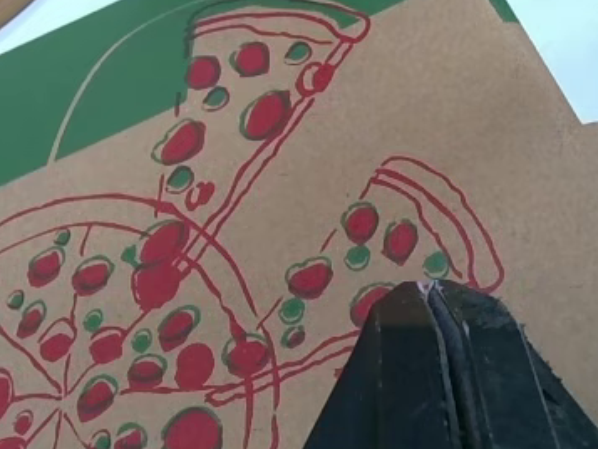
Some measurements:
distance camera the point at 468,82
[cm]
Approx. 12.5cm

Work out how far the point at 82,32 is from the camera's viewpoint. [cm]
Approx. 18.2cm

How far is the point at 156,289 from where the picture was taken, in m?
Approx. 0.130m

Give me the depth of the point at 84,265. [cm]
Approx. 14.0cm

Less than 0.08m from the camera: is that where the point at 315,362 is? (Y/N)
N

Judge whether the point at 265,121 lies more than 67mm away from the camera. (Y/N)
Y

